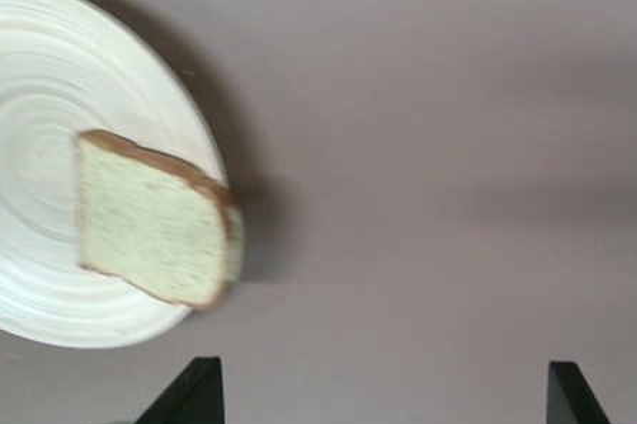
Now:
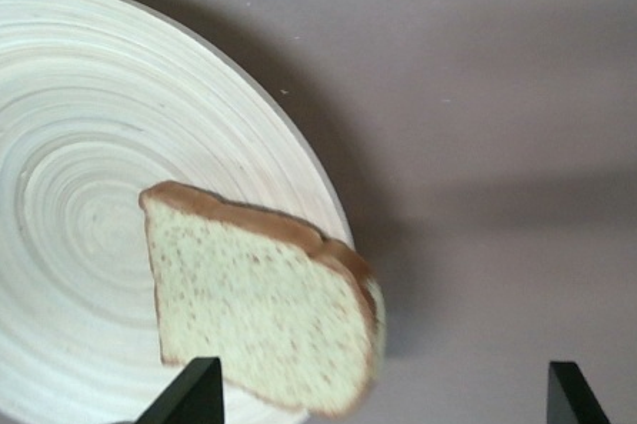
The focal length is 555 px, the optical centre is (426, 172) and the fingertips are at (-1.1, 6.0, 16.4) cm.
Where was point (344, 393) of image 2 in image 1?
[207, 289]
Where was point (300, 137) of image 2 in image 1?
[194, 104]
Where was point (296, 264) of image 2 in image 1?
[181, 192]
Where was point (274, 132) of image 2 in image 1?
[175, 98]
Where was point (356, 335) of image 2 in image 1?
[217, 245]
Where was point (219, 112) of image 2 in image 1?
[137, 80]
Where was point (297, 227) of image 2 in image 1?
[185, 167]
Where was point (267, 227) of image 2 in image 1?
[164, 165]
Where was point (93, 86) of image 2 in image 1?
[48, 54]
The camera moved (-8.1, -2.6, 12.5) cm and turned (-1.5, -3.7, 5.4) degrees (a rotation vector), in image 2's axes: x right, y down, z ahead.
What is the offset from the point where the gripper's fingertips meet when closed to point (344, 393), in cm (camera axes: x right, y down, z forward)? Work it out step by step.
Same point in image 1: (207, 289)
Lens distortion: small
With the camera's turn undone = (207, 289) rotated by (1.5, 3.7, -5.4) degrees = (259, 289)
Disparity in y = 289 - 393 = -104 px
Pixels from centre = 289 - 172 = 117 px
Depth = (focal length * move down - pixels from centre * move ahead) / disparity = (555 * (-2.6) - 117 * 12.5) / (-104) = (-1443 - 1462.5) / (-104) = -2905.5 / (-104) = 27.9 cm
Right of the camera = (x - centre x) * depth / focal length = (344 - 426) * 27.9 / 555 = -4.1 cm
Down from the camera = (y - centre y) * depth / focal length = (393 - 172) * 27.9 / 555 = 11.1 cm
Offset = (right, down, depth) - fingertips = (-4.1, 11.1, 27.9) - (-1.1, 6.0, 16.4) = (-3.0, 5.1, 11.5) cm
Between the fingers? no
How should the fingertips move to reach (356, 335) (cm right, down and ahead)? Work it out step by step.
Same point in image 1: (217, 245)
Lens distortion: small
With the camera's turn undone = (217, 245) rotated by (1.5, 3.7, -5.4) degrees = (264, 246)
Disparity in x = 264 - 356 = -92 px
Pixels from centre = 264 - 426 = -162 px
Depth = (focal length * move right - pixels from centre * move ahead) / disparity = (555 * (-8.1) - (-162) * 12.5) / (-92) = (-4495.5 - (-2025)) / (-92) = -2470.5 / (-92) = 26.9 cm
Right of the camera = (x - centre x) * depth / focal length = (356 - 426) * 26.9 / 555 = -3.4 cm
Down from the camera = (y - centre y) * depth / focal length = (335 - 172) * 26.9 / 555 = 7.9 cm
Offset = (right, down, depth) - fingertips = (-3.4, 7.9, 26.9) - (-1.1, 6.0, 16.4) = (-2.3, 1.9, 10.5) cm
Between the fingers? no
